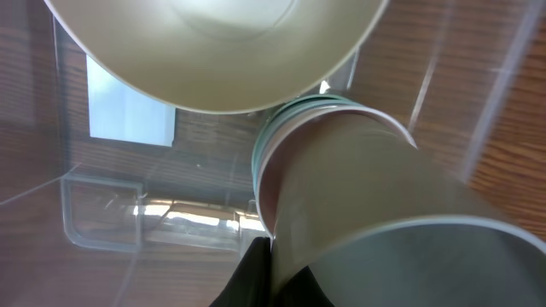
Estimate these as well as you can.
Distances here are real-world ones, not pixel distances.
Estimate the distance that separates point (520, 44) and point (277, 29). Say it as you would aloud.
Twenty-two centimetres
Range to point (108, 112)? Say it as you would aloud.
Twenty-four centimetres
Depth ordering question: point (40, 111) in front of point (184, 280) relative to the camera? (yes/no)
Yes
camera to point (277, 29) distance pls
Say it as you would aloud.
Twenty centimetres
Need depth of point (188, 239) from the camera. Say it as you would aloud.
Twenty-eight centimetres
